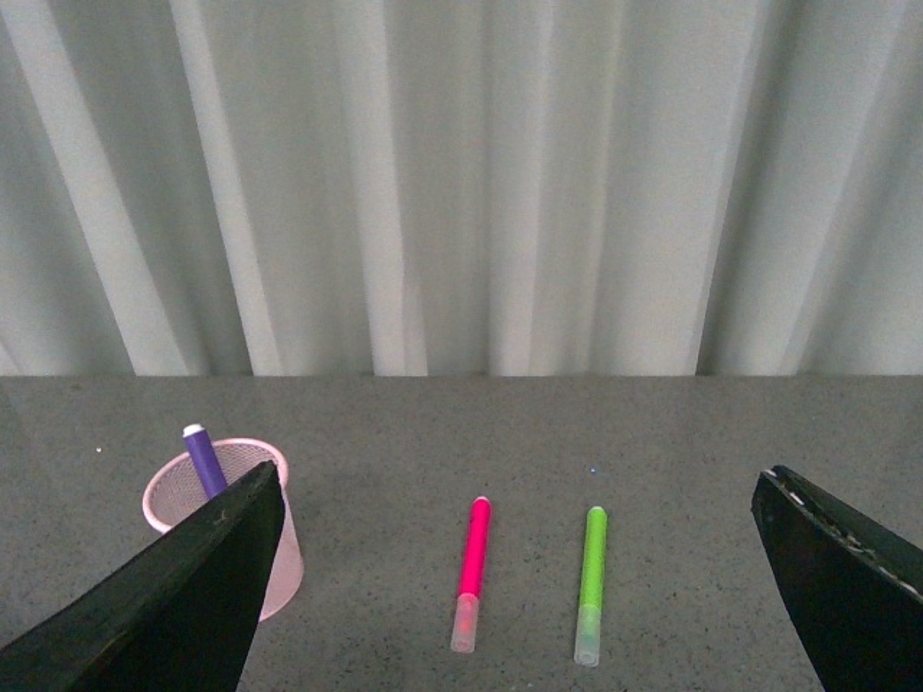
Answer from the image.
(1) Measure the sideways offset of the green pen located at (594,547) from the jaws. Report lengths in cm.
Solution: Right by 9.2cm
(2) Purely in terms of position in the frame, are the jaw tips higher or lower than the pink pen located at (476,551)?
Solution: Higher
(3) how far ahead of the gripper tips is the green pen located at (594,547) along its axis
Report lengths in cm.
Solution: Roughly 22.5cm
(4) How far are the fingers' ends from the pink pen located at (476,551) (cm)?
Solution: Roughly 35.4cm
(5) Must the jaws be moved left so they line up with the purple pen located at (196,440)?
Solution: Yep
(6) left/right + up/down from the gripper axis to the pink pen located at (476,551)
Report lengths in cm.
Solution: Right by 0.3cm, down by 27.5cm
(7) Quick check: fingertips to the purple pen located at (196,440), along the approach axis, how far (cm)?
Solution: Roughly 18.2cm
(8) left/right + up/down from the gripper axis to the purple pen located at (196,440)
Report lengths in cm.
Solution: Left by 16.0cm, down by 13.8cm
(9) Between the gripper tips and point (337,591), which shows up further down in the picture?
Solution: Point (337,591)
